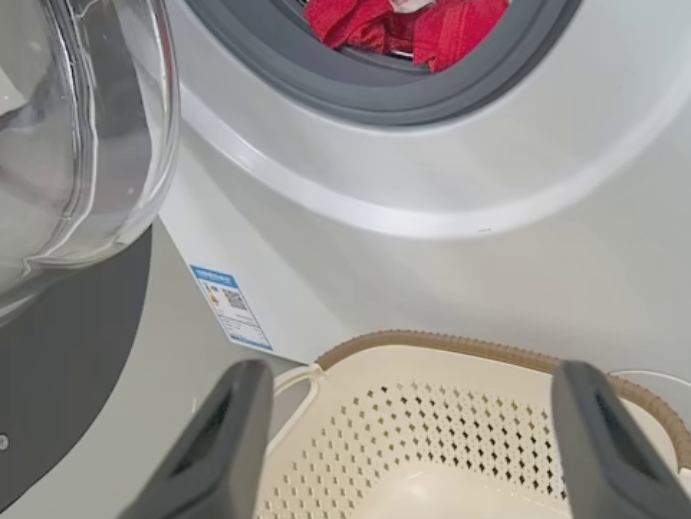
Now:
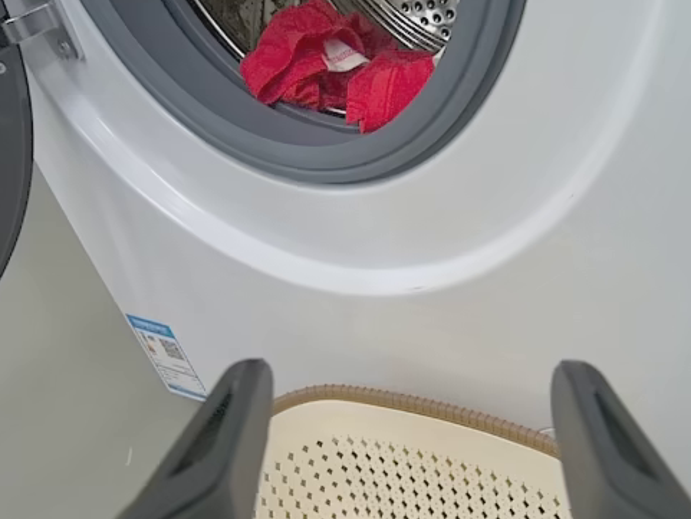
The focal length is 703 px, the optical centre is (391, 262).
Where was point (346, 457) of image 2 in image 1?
[410, 403]
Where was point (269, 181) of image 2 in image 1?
[334, 127]
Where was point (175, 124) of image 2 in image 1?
[241, 71]
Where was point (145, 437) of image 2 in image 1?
[209, 385]
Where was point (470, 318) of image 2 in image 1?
[539, 261]
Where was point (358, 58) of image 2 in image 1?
out of view
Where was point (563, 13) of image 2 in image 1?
out of view
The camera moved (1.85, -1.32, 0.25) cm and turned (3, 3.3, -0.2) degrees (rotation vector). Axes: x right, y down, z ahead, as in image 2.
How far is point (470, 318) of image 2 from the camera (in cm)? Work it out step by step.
In image 1: (539, 261)
Lens distortion: small
With the camera's turn undone = (539, 261) rotated by (-3, -3.3, 0.2) degrees = (497, 298)
Parallax in x = 497 − 470 = 27 px
Pixels from centre = 497 − 391 = 106 px
Depth = (focal length × move right − pixels from centre × move ahead) ÷ parallax = (703 × 1.85 − 106 × 0.25) ÷ 27 = (1300.55 − 26.5) ÷ 27 = 1274.05 ÷ 27 = 47.2 cm
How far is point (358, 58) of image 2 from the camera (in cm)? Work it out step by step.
In image 1: out of view, so can't triangulate
Depth by eye ≈ 55.6 cm
